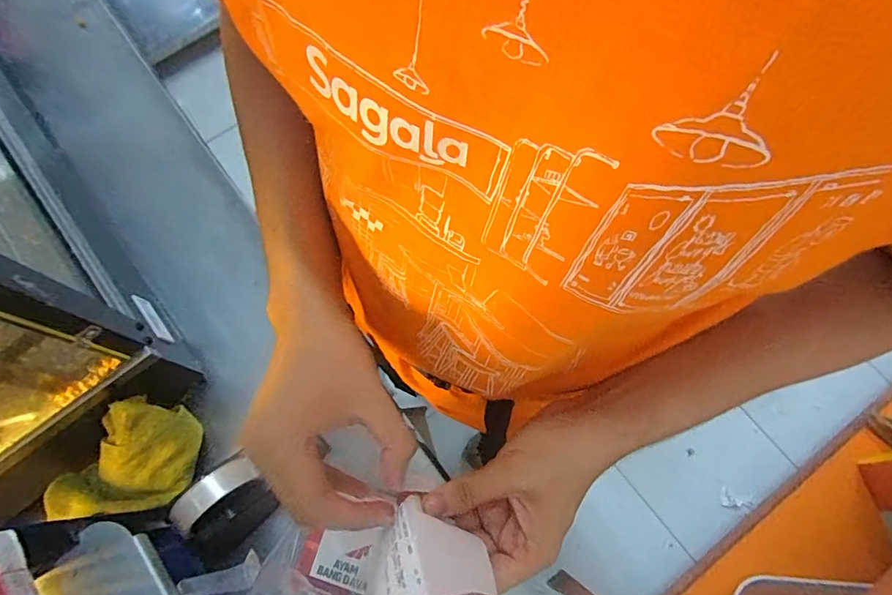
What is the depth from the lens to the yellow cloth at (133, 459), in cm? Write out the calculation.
Edge pixels: (48, 486), (189, 486)
Physical size parallel to the image plane ~ 15.1 cm
Apparent size = 189 - 48 = 141 px
Focal length ~ 490 px
Distance from the camera = focal length * physical size / apparent size = 490 * 15.1 / 141 = 52.5 cm
